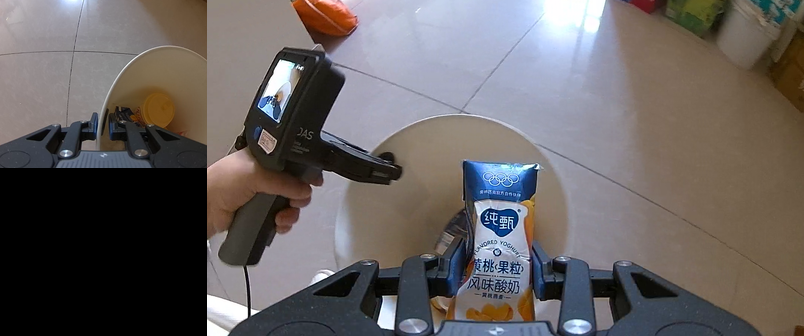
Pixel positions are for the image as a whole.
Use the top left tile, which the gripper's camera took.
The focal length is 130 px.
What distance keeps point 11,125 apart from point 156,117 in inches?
17.28

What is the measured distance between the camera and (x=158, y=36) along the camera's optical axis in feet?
1.73

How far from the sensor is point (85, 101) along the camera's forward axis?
1.296 ft

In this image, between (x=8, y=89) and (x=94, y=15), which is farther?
(x=94, y=15)

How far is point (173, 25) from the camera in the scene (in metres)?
0.57

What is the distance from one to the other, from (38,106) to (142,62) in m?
0.34

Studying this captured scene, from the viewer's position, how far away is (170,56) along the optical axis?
17.6 cm

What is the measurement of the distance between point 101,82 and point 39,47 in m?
0.28

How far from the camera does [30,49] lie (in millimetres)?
435

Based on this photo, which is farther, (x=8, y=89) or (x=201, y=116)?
(x=8, y=89)

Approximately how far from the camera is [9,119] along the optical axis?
34.0 cm

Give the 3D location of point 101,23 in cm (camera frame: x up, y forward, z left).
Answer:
(26.4, 51.4, 1.0)

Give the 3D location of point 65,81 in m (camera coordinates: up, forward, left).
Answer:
(0.007, 0.409, 0.125)

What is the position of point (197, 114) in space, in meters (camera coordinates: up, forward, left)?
(-0.067, 0.218, -0.203)

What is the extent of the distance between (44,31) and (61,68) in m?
0.21

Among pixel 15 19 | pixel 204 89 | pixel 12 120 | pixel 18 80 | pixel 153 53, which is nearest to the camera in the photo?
pixel 153 53

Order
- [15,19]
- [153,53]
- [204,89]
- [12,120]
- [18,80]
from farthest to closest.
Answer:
[15,19], [18,80], [12,120], [204,89], [153,53]

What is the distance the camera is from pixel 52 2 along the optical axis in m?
0.54

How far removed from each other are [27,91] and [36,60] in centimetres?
12.2

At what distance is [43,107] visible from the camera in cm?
37.2

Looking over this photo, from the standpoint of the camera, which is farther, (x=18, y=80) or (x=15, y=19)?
(x=15, y=19)

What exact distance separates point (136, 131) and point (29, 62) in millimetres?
460

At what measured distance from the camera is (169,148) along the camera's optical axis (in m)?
0.06
